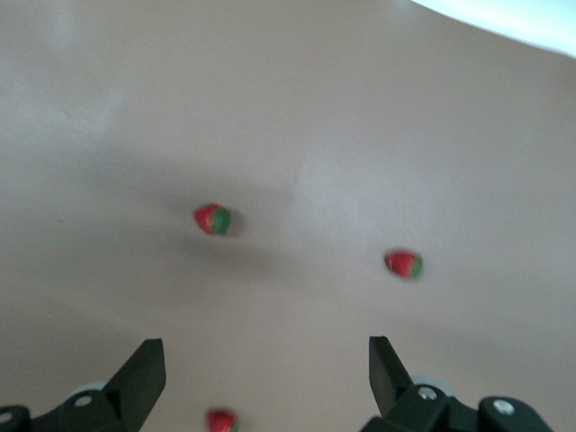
Prompt: Say whether the strawberry located at (405, 263) is less than 10 centimetres from the pincer tips. (yes/no)
Response: no

